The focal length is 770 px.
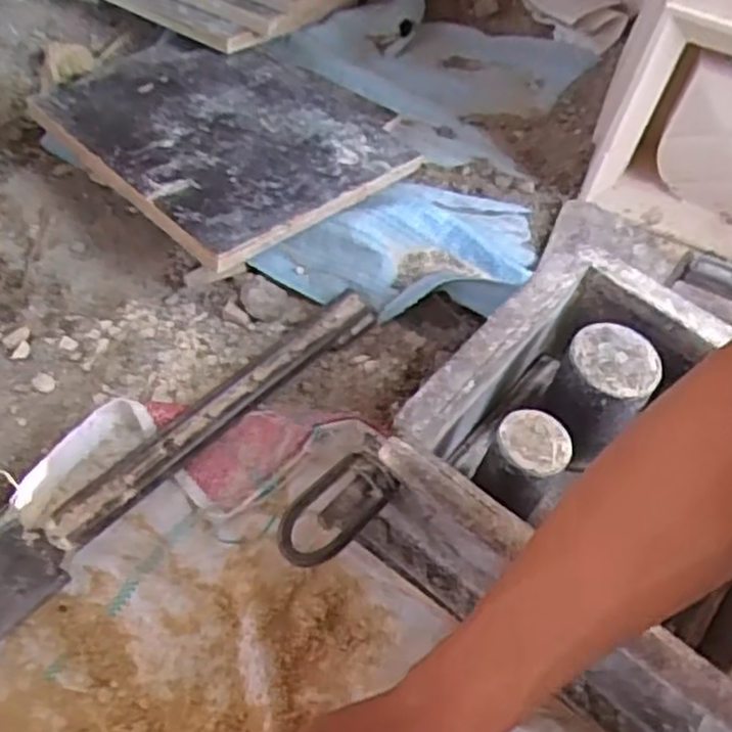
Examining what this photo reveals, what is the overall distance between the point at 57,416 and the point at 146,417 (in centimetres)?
7.0

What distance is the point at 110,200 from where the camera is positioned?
0.67m

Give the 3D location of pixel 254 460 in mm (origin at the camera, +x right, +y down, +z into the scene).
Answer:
(-78, 66, 539)

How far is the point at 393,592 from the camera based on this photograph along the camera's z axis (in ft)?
1.68

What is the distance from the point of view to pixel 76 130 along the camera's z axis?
628 mm

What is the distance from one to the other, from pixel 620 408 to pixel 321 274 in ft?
0.91

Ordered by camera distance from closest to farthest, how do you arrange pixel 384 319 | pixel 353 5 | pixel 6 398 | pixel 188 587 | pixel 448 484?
1. pixel 448 484
2. pixel 188 587
3. pixel 6 398
4. pixel 384 319
5. pixel 353 5

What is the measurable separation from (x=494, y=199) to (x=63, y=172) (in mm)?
389

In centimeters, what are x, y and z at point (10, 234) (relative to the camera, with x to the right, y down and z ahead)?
(-29.4, -10.9, 63.9)

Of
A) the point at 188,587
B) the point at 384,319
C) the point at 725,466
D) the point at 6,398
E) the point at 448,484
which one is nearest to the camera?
the point at 725,466

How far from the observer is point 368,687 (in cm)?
46.7

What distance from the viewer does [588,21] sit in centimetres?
91.4

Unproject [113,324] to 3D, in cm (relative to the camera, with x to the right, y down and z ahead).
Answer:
(-19.9, -3.3, 60.9)

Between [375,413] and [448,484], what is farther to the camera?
[375,413]

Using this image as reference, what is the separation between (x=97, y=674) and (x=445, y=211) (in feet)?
1.50

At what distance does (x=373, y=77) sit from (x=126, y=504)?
19.80 inches

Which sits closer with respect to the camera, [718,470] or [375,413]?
[718,470]

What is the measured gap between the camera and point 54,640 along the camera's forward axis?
45.8 cm

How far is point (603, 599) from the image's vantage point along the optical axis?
32.3 centimetres

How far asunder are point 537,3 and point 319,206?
19.73 inches

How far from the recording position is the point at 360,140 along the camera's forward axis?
696 millimetres

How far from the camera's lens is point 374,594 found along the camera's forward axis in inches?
20.01

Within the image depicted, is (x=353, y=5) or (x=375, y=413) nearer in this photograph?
(x=375, y=413)
